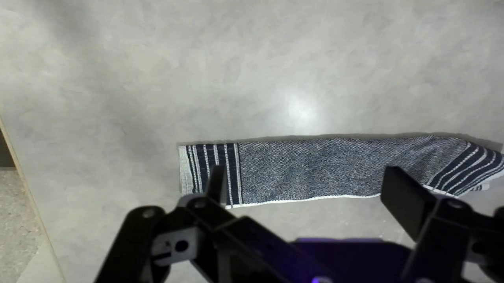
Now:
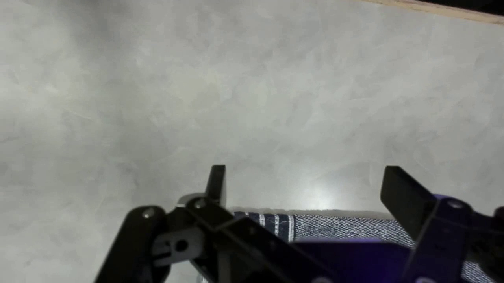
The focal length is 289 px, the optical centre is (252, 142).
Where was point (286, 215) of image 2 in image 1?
[232, 143]
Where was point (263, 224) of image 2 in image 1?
[216, 152]
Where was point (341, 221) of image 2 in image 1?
[270, 144]
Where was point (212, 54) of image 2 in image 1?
[159, 35]
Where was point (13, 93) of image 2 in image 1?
[20, 78]
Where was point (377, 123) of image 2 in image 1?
[290, 74]
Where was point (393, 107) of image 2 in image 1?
[301, 61]
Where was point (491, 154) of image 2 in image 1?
[378, 88]
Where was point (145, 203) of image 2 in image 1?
[133, 144]
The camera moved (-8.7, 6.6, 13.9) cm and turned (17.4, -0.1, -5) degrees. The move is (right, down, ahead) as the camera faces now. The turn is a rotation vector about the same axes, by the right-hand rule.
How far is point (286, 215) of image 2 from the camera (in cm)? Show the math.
Match in image 1: (232, 143)
Lens distortion: small
With the camera's turn undone = (232, 143) rotated by (-17.4, 0.1, 5) degrees = (228, 232)
Parallax in x = 228 - 286 = -58 px
Pixels from centre = 228 - 252 = -24 px
Depth = (focal length * move right - pixels from centre * move ahead) / parallax = (289 * (-8.7) - (-24) * 13.9) / (-58) = (-2514.3 - (-333.6)) / (-58) = -2180.7 / (-58) = 37.6 cm
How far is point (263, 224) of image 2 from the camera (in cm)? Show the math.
Match in image 1: (216, 152)
Lens distortion: small
With the camera's turn undone = (216, 152) rotated by (-17.4, 0.1, 5) degrees = (210, 240)
Parallax in x = 210 - 263 = -53 px
Pixels from centre = 210 - 252 = -42 px
Depth = (focal length * move right - pixels from centre * move ahead) / parallax = (289 * (-8.7) - (-42) * 13.9) / (-53) = (-2514.3 - (-583.8)) / (-53) = -1930.5 / (-53) = 36.4 cm
